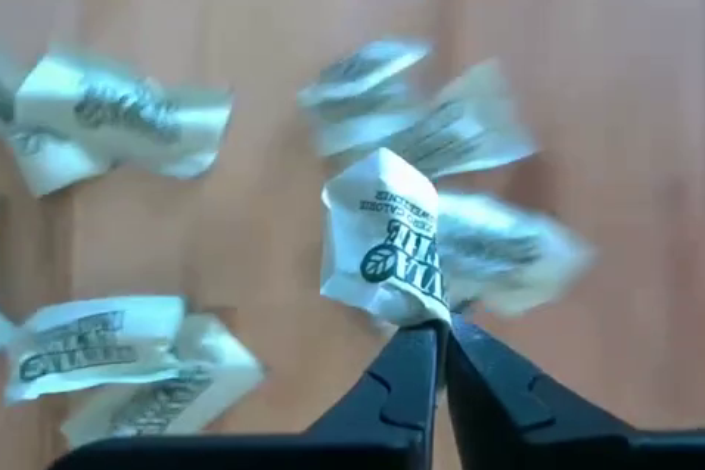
Q1. Would the tool's pointing direction hit within 50 mm of the crinkled packet at x=93, y=342? Return a boolean.
A1. False

Q2. How much more must the gripper move forward for its fingers to be level with the crinkled packet at x=93, y=342, in mm? Just the number.
A2. 27

